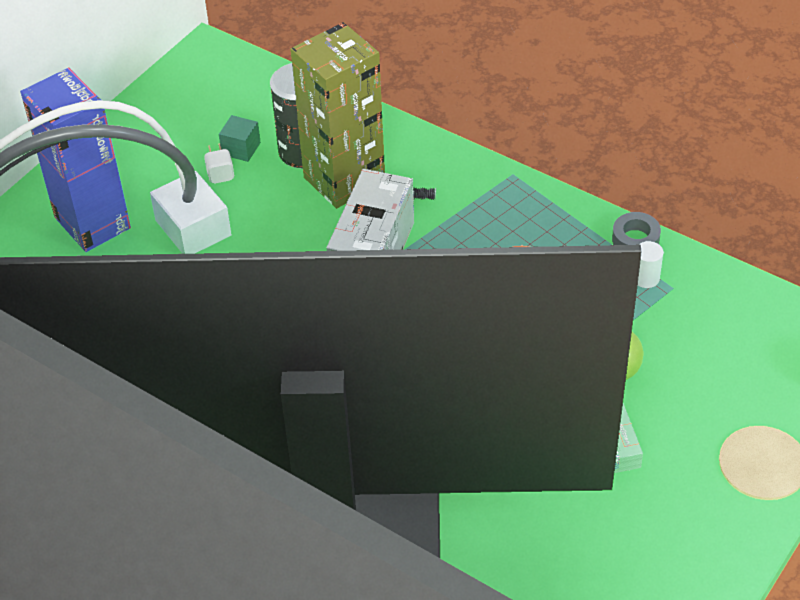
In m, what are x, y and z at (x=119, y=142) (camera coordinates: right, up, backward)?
(-0.354, 0.199, -2.053)

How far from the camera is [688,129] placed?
3.390 meters

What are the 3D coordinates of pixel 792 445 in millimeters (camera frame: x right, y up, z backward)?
(413, -153, -1713)

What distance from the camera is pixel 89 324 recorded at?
4.579 ft

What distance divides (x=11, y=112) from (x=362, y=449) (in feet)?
2.291

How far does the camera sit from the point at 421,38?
11.827 ft

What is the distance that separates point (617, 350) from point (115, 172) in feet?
2.351

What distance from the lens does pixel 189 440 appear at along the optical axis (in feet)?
3.428

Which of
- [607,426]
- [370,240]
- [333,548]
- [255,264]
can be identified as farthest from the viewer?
[370,240]

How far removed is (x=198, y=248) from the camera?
1.919 metres

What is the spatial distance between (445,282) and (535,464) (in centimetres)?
27.7

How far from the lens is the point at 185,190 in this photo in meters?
1.873

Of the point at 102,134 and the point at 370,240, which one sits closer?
the point at 102,134

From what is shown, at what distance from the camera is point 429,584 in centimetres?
97.0

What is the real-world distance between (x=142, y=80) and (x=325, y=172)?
13.46 inches

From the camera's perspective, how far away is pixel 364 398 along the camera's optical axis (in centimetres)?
147.4

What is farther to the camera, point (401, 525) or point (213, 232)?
point (213, 232)
